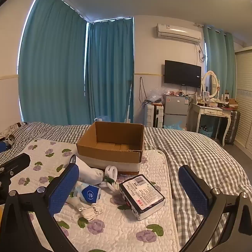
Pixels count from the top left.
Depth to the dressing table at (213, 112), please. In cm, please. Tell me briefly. Depth: 160.2 centimeters.
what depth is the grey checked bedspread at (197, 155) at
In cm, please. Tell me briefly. About 42.4 centimeters from the camera.
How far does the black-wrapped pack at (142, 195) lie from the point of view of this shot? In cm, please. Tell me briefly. Approximately 25.3 centimeters.
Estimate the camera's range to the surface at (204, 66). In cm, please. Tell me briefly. Maybe 171.1 centimeters.
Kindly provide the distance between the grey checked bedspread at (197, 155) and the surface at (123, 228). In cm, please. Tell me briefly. Approximately 39.4 centimeters.
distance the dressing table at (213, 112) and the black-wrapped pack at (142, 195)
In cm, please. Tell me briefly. Approximately 198.7 centimeters.
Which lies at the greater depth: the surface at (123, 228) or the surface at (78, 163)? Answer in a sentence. My answer is the surface at (78, 163).
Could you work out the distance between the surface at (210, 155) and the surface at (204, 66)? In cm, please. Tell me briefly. Looks like 215.7 centimeters.
